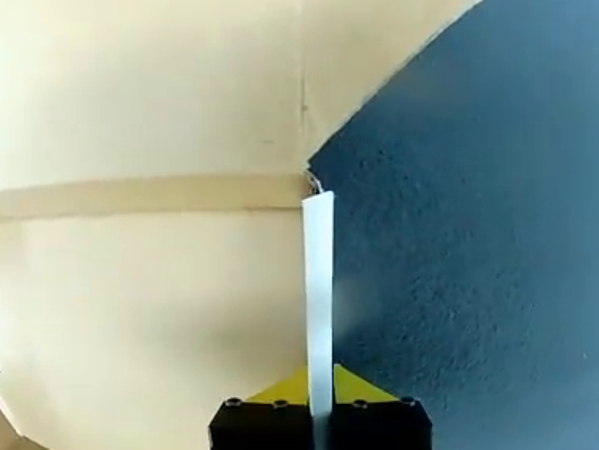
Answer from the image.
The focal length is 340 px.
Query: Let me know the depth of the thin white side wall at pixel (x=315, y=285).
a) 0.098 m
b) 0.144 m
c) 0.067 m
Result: c) 0.067 m
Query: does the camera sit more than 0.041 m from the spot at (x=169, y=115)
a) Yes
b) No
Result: a) Yes
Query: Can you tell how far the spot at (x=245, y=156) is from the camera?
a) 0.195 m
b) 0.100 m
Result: b) 0.100 m
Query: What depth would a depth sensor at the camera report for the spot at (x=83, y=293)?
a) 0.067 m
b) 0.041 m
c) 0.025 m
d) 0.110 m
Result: d) 0.110 m
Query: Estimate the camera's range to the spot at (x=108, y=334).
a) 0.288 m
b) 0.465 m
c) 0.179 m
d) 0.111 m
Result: d) 0.111 m
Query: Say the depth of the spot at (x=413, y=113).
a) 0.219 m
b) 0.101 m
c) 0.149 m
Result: b) 0.101 m
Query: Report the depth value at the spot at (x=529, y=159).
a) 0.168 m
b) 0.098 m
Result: b) 0.098 m
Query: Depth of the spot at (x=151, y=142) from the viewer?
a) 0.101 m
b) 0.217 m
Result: a) 0.101 m
